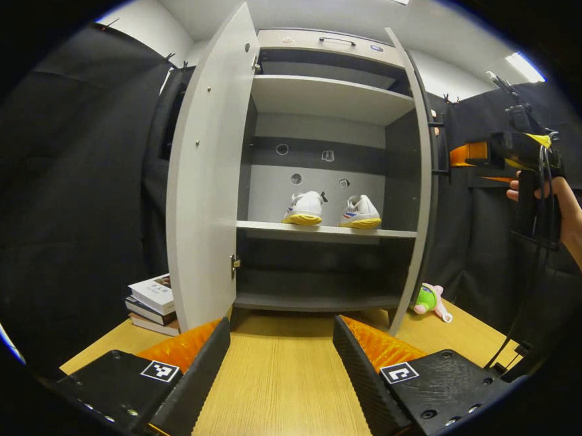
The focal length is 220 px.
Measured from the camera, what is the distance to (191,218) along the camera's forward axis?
27.8cm

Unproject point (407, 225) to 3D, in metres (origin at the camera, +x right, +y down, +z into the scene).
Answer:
(0.309, 0.018, 0.506)

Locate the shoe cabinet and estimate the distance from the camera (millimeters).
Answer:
(325, 93), 533 millimeters

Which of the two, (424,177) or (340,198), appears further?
(340,198)

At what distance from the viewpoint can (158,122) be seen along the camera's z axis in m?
0.854

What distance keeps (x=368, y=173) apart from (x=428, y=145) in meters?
0.348

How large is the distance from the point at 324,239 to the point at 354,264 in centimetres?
16.8

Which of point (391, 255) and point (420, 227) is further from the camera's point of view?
point (391, 255)

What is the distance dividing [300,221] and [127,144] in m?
0.914

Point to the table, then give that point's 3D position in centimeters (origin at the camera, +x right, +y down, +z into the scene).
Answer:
(279, 386), at (-2.4, 39.7, 31.0)

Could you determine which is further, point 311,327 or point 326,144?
point 326,144

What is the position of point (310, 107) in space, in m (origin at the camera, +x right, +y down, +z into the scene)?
(0.065, -0.435, 0.640)

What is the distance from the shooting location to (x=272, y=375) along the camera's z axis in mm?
347

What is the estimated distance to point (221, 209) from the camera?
40.2 centimetres

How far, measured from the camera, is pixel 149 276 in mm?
872

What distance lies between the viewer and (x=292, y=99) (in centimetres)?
59.7

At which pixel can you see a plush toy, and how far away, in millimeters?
[430,299], 561 millimeters

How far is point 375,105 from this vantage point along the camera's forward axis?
54.2 centimetres

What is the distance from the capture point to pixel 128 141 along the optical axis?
721 mm

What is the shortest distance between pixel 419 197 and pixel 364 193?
31.5cm

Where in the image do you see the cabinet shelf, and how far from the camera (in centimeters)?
(325, 231), 47.4 centimeters
